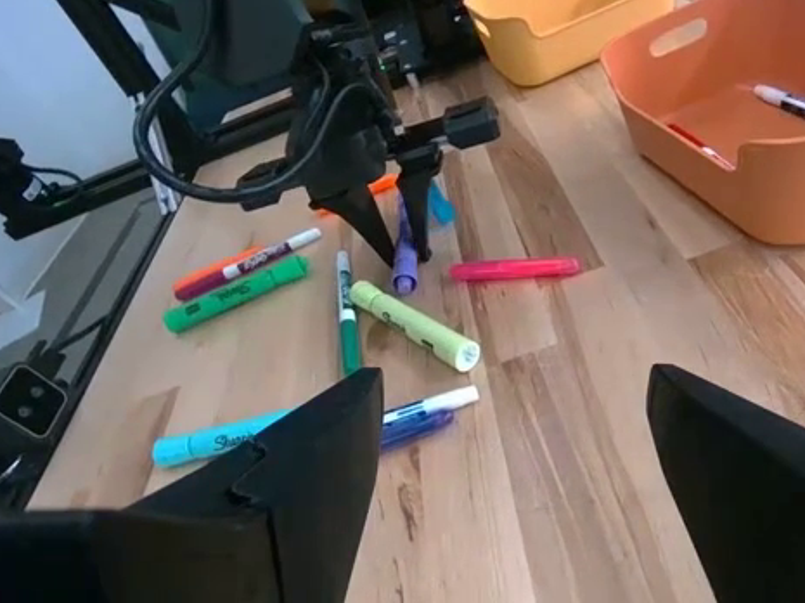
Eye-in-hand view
- Should the gripper translate right or left in the image frame to decrease separation from the purple marker at pixel [402, 253]?
= left
- To head to the light green marker at pixel [456, 350], should the purple marker at pixel [402, 253] move down or up in the image?
= down
- What displacement of the purple marker at pixel [402, 253], in camera-frame left/right, up/down and forward/back, would make it coincide with the pink marker at pixel [515, 267]? Use centimetres. Positive means right and up and forward.
= 7.8, -1.2, -4.0
